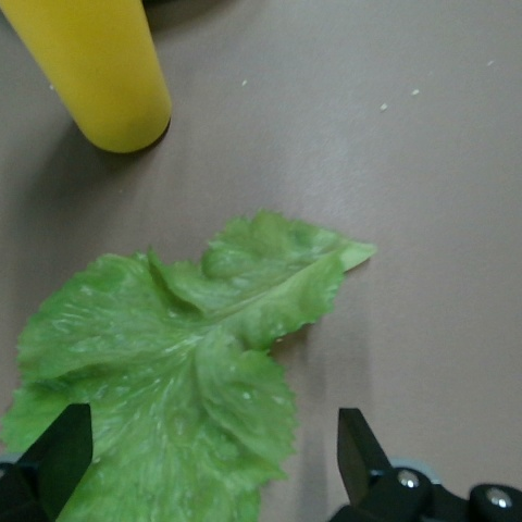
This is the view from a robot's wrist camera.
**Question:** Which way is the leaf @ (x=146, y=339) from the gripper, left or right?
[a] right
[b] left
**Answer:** b

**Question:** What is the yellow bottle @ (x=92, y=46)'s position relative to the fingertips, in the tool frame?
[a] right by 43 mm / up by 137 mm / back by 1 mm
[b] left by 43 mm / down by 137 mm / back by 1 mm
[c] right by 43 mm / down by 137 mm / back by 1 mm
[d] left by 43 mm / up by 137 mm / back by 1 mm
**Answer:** d

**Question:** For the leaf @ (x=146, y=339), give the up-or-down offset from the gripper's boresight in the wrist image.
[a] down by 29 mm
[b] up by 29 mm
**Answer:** b

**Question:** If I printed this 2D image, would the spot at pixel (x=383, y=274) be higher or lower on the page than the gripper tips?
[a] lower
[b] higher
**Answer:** b

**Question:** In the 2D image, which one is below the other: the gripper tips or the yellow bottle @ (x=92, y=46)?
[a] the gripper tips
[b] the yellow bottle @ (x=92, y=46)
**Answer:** a

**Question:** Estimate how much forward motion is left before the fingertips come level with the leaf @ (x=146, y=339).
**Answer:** 6 mm

